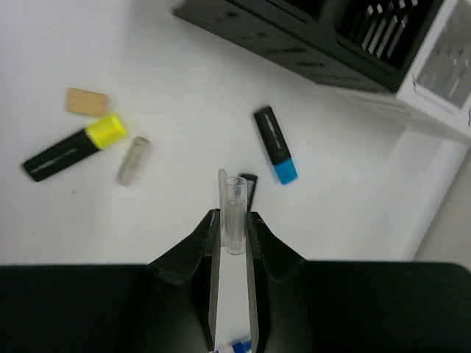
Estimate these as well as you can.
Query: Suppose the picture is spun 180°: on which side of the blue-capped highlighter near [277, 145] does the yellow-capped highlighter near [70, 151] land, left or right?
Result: right
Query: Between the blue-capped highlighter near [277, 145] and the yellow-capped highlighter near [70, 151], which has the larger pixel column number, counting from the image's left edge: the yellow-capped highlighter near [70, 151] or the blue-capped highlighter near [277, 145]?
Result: the blue-capped highlighter
